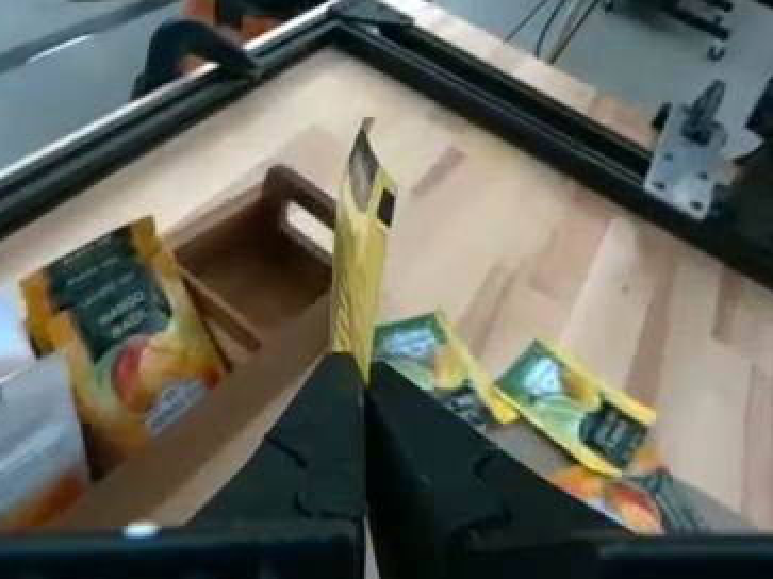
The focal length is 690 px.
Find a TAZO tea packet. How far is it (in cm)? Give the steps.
Position in the image: (593, 420)
Opposite edges: (510, 370), (638, 450)
Span in the image = √((638 − 510)² + (450 − 370)²) = 151 px
Physical span ≈ 7.6 cm
Depth = focal length × physical span / span in the image = 690 × 7.6 / 151 = 34.7 cm
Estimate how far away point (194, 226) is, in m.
0.326
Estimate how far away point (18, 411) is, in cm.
22.1
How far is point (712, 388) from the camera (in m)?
0.414
